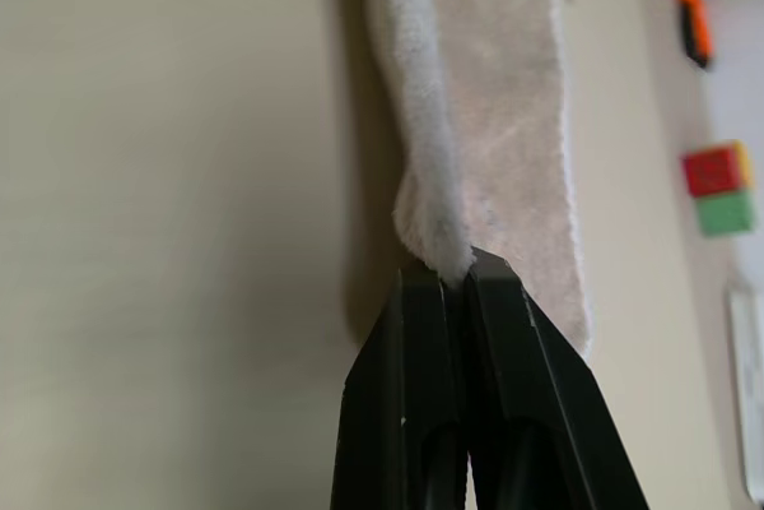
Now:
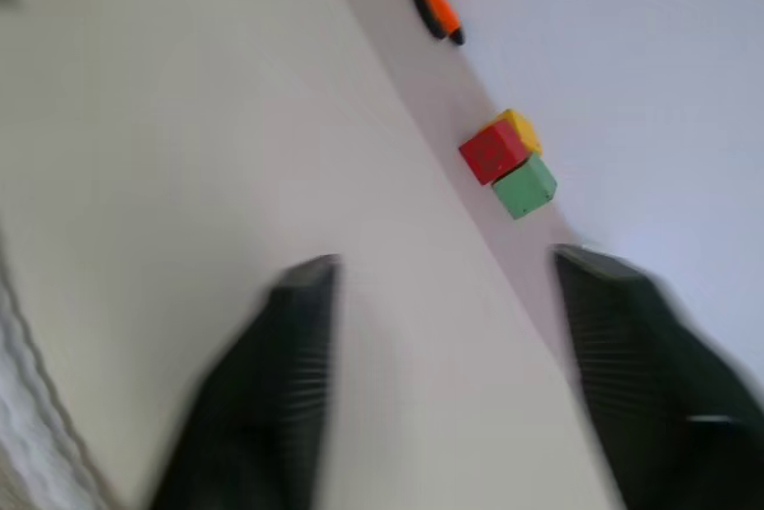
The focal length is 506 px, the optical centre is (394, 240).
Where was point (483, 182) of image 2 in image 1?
[691, 194]
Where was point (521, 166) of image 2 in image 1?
[731, 192]
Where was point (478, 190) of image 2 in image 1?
[685, 199]
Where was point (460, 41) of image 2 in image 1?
[705, 67]
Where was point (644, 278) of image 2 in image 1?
on the gripper
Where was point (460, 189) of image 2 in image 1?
[674, 191]
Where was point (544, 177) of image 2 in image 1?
[748, 210]
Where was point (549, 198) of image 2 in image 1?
[748, 230]
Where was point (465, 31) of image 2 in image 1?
[713, 59]
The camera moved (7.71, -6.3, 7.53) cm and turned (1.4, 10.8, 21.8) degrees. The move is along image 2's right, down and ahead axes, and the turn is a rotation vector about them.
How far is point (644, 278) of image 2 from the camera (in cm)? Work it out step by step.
In image 1: it moves with the camera, so can't triangulate
Depth by eye ≈ 7.7 cm
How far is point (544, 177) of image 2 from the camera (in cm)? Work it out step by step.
In image 1: (748, 210)
Lens distortion: small
Without the rotation = (748, 210) rotated by (-1.4, -10.8, -21.8) degrees = (593, 125)
Parallax in y = 125 − 177 = -52 px
Pixels from centre = 125 − 240 = -115 px
Depth = (focal length × move down − pixels from centre × move ahead) / parallax = (506 × (-6.3) − (-115) × 7.53) / (-52) = (-3187.8 − (-865.95)) / (-52) = -2321.85 / (-52) = 44.7 cm
